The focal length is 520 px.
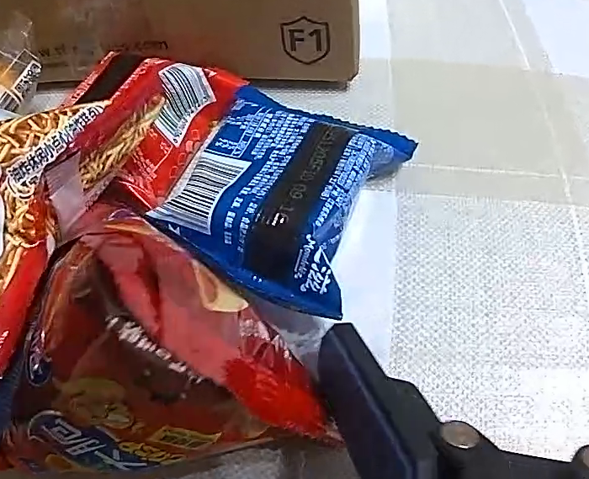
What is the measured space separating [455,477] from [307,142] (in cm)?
10.7

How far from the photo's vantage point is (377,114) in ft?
0.647

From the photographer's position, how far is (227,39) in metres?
0.190

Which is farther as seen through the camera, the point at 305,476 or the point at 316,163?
the point at 316,163

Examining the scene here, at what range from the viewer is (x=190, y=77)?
0.578 ft

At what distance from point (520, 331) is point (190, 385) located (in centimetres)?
10.0

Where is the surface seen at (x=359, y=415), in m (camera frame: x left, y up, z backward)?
(-0.014, -0.034, -0.096)

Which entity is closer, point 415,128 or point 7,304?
point 7,304

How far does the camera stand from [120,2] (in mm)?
179

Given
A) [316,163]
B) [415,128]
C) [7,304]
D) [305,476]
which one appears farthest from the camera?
[415,128]

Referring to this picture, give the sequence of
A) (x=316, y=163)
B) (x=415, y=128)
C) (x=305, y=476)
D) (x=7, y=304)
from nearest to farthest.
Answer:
1. (x=7, y=304)
2. (x=305, y=476)
3. (x=316, y=163)
4. (x=415, y=128)

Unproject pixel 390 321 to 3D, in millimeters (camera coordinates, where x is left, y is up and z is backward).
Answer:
(-28, -23, -146)

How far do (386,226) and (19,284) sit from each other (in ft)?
0.366

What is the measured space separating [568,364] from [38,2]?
23.6 cm

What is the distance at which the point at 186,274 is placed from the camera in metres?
0.102

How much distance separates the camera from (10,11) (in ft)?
0.609

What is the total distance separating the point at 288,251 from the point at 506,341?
0.070 meters

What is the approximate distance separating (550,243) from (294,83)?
4.72 inches

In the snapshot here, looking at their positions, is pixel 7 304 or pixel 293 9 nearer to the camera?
pixel 7 304

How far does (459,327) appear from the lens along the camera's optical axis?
0.471ft

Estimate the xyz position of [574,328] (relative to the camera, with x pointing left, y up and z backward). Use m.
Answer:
(-0.088, -0.028, -0.141)

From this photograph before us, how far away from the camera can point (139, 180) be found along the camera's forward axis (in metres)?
0.150

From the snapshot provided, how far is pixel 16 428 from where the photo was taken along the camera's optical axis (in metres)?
0.095
